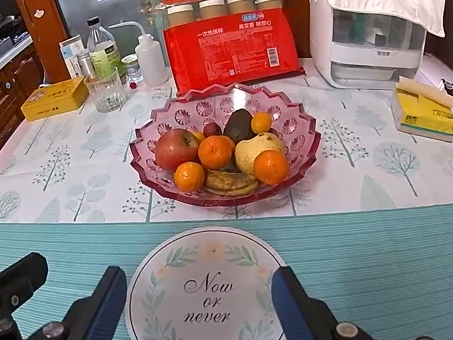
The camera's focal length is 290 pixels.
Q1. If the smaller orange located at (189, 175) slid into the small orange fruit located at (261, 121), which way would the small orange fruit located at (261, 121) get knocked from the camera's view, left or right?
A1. Right.

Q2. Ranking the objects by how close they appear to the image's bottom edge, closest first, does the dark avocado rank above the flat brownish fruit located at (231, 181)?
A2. No.

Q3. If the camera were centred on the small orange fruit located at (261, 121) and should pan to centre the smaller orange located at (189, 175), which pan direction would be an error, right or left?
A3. Right.

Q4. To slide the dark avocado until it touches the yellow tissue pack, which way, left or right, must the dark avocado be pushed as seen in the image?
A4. Right.

